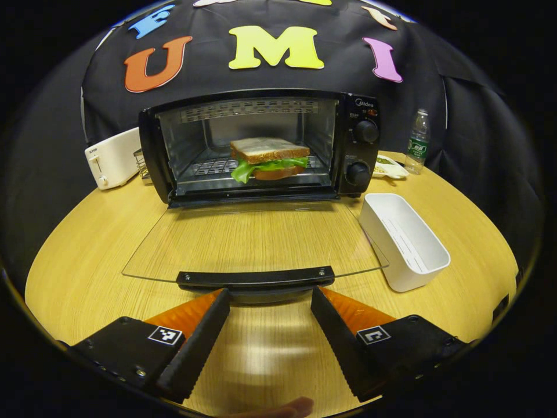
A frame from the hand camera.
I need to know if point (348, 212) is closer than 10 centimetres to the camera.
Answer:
nope
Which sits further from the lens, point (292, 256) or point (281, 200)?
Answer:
It's point (281, 200).
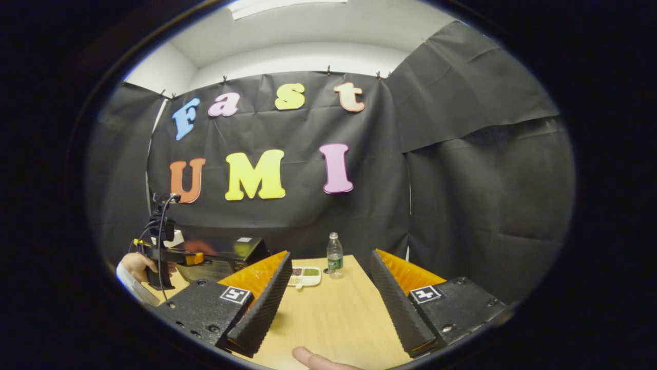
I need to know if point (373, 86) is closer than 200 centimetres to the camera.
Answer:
yep
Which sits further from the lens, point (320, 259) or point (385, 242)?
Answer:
It's point (385, 242).
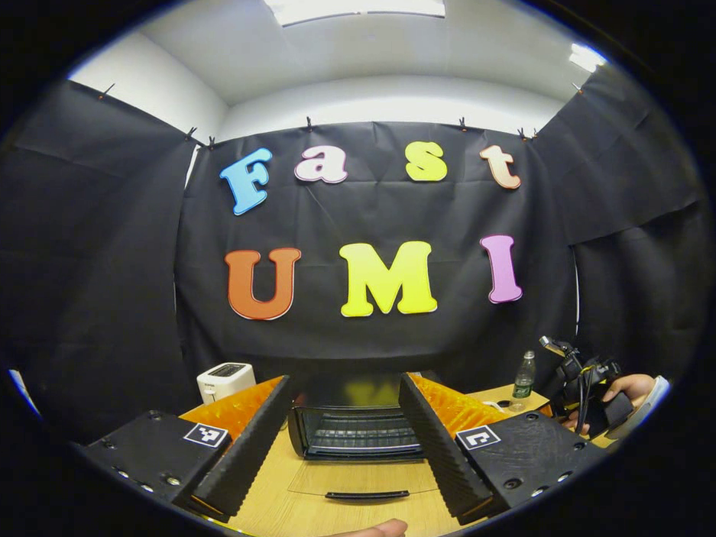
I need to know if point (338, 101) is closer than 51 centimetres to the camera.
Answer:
nope
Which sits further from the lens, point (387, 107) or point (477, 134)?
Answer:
It's point (387, 107).
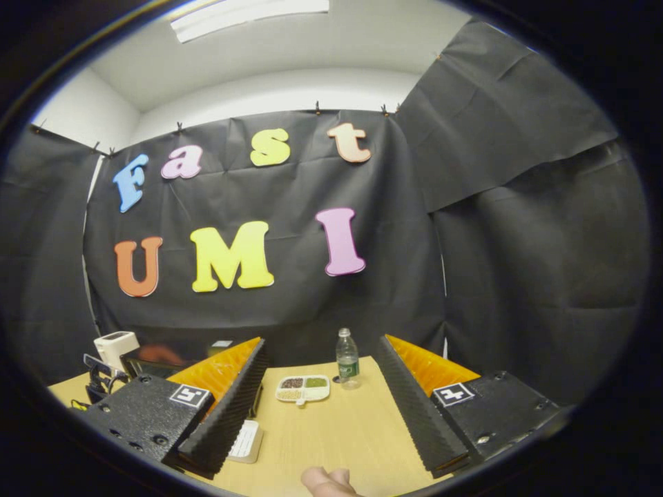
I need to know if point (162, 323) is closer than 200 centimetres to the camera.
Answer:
yep
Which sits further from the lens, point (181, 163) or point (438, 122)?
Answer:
It's point (181, 163).
